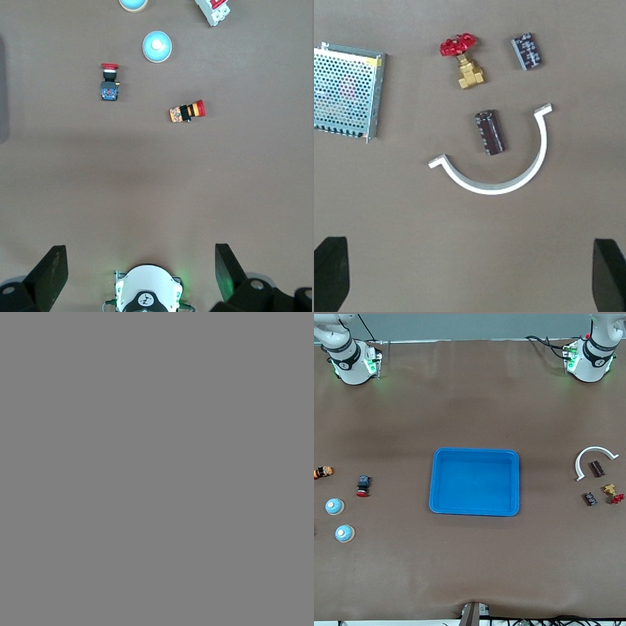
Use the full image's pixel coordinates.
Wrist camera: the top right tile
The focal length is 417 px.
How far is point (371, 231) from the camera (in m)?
0.665
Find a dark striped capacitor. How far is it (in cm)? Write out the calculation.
Location: (491, 133)
Edges: (484, 110), (496, 155)
Apparent span = √((496 − 484)² + (155 − 110)²) = 47 px
True span ≈ 6.7 cm
Depth = focal length × true span / apparent span = 417 × 6.7 / 47 = 59.4 cm
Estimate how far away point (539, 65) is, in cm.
60.4
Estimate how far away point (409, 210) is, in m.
0.655
